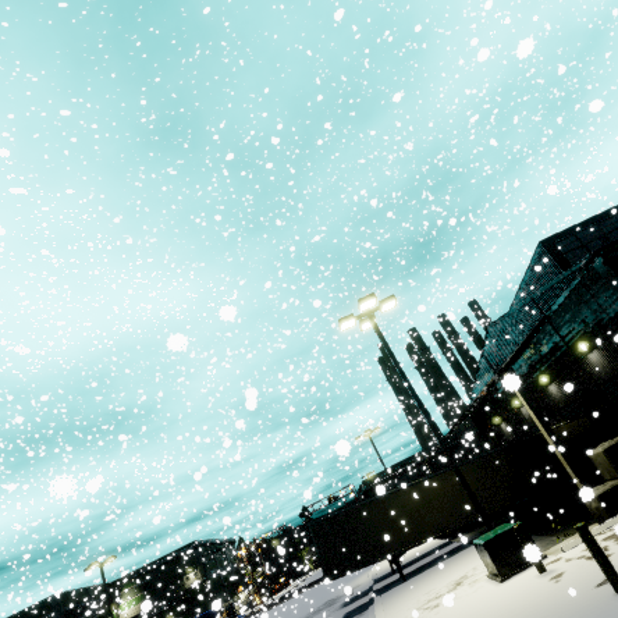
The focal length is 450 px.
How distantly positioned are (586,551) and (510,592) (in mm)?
2410

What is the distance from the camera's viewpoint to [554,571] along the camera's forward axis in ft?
32.2

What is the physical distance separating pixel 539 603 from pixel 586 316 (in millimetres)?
14406

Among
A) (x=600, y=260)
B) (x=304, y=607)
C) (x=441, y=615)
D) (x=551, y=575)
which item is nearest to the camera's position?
(x=551, y=575)

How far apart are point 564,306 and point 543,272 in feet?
7.17

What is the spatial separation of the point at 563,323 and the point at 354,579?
28.5 m

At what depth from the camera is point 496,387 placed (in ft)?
103

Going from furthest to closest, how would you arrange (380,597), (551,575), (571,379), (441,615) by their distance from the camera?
1. (571,379)
2. (380,597)
3. (441,615)
4. (551,575)

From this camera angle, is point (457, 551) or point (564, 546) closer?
point (564, 546)

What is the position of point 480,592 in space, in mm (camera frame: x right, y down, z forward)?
(4764, 7847, 11369)

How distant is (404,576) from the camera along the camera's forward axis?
19.8m

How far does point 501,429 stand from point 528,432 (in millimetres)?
4476

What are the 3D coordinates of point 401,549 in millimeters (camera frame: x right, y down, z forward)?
(4496, 11588, 20178)

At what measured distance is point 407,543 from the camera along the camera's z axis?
2026 cm

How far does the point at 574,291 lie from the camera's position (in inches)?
760

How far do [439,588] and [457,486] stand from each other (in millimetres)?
7218

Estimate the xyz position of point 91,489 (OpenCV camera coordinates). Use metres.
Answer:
(-2.40, 2.04, 4.97)

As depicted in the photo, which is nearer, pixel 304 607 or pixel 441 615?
pixel 441 615

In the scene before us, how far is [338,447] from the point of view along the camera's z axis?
410cm

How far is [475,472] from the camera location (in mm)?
21323

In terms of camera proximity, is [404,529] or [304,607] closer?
[404,529]

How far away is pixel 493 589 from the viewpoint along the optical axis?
433 inches

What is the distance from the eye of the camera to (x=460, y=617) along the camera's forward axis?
1014 cm
